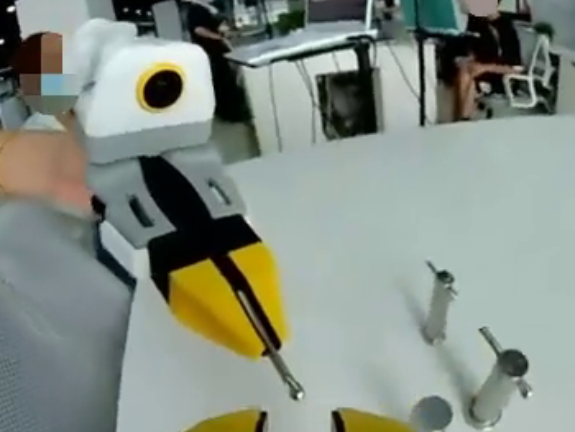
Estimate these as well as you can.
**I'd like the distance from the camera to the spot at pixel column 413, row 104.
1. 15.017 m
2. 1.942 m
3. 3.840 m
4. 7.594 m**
2.

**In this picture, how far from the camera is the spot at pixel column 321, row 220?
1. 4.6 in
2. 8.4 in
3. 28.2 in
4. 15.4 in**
4.

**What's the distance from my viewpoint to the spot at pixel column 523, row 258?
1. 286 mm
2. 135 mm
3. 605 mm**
1.

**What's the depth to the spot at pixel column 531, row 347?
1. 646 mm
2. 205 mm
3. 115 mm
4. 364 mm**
2.

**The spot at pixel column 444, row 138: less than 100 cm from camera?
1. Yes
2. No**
1.

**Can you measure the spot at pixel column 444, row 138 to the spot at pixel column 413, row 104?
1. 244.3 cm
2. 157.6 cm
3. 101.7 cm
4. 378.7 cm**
2.

